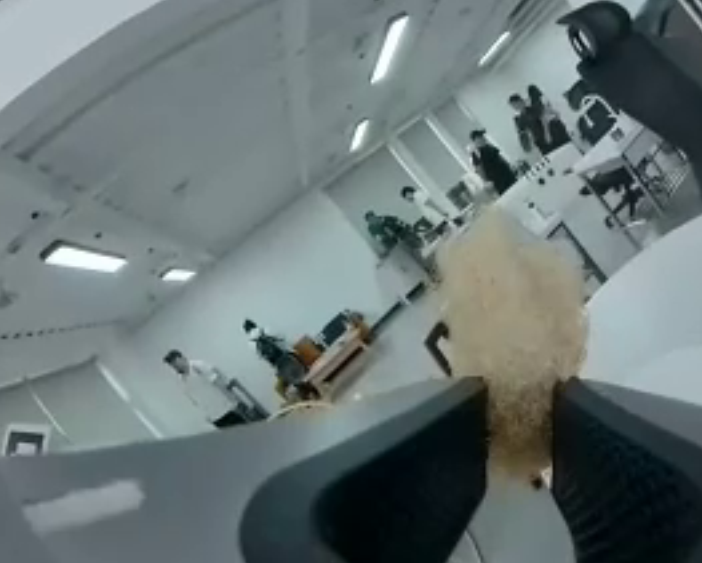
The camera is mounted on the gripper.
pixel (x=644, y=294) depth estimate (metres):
0.50
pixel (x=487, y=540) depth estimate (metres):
1.34
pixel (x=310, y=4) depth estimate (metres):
2.70
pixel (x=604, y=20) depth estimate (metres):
0.84
